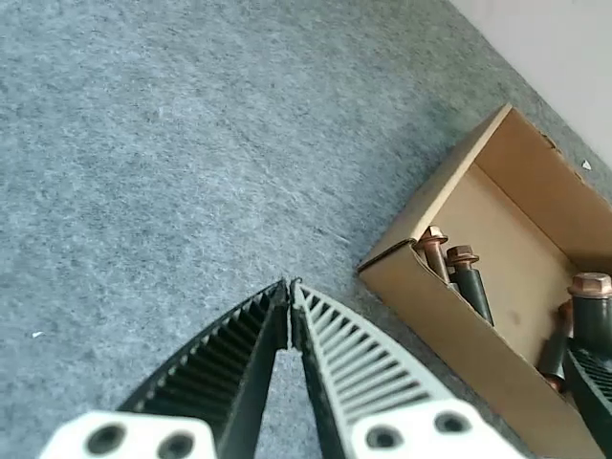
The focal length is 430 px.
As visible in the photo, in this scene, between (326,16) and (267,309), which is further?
(326,16)

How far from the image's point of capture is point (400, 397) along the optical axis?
0.276ft

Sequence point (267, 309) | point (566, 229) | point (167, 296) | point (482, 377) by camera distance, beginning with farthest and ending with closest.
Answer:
point (566, 229)
point (482, 377)
point (167, 296)
point (267, 309)

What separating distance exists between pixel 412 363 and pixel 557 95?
1.331 feet

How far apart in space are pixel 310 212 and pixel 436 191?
0.227 ft

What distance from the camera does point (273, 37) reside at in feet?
0.952

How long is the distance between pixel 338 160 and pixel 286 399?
14.3 centimetres

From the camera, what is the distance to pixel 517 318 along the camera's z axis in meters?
0.274

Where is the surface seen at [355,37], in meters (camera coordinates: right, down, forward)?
(0.037, -0.145, 0.328)

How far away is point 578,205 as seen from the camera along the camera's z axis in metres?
0.294

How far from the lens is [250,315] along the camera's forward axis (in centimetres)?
11.5

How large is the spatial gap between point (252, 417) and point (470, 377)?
0.569ft

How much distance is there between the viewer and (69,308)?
174 mm

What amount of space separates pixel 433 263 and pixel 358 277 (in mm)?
46

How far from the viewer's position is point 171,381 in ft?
0.294

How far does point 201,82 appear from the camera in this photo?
0.817ft

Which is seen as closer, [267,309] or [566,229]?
[267,309]

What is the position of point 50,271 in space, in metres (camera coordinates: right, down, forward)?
(-0.105, 0.017, 0.177)

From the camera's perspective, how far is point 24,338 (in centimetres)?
16.4

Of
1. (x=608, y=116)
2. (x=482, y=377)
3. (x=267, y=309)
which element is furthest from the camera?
(x=608, y=116)

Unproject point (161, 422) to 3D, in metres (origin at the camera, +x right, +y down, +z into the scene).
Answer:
(-0.025, 0.034, 0.076)

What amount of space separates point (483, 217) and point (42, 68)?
0.905 ft

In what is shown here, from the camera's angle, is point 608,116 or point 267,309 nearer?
point 267,309
